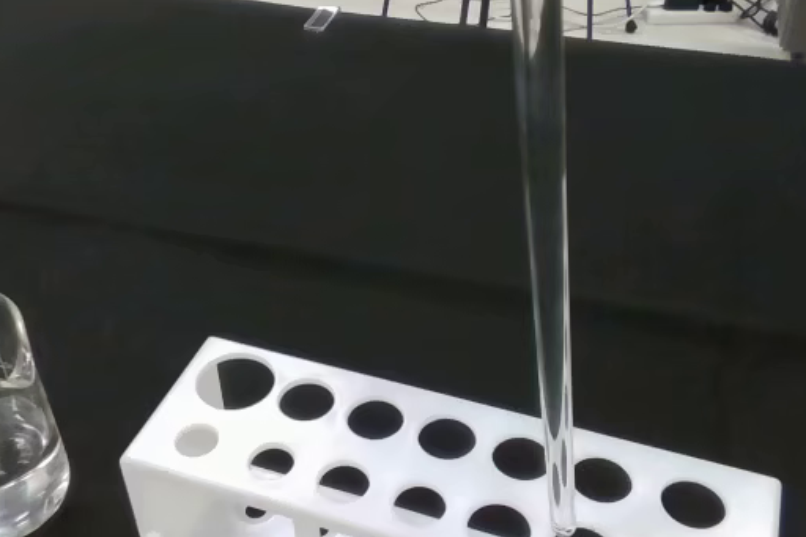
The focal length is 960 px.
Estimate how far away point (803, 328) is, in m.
0.531
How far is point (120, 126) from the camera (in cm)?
70.8
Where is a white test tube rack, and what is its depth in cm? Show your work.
Pixel: (350, 522)
Opposite edges: (132, 503), (777, 530)
Size in the image = √((777 − 132)² + (530 − 503)²) = 646 px
True size ≈ 23.2 cm
Distance from the camera = focal length × true size / size in the image = 960 × 23.2 / 646 = 34.5 cm
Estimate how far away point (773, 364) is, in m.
0.511
